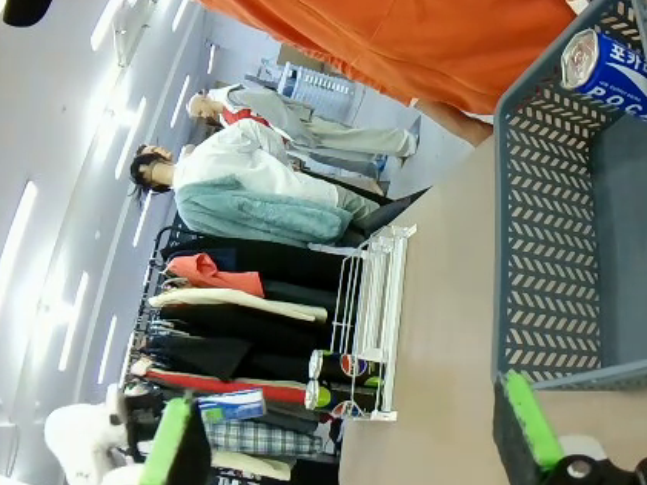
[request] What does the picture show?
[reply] A sideways view from a gripper of a table with a grey basket holding a blue can and a white wire rack with dark cans, with people and a rack of clothes behind.
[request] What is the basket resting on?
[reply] A light tan tabletop.
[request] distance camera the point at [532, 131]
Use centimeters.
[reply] Around 50.2 cm
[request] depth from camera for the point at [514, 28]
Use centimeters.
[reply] Around 58.4 cm
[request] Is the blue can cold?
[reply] Can't tell from a photo.
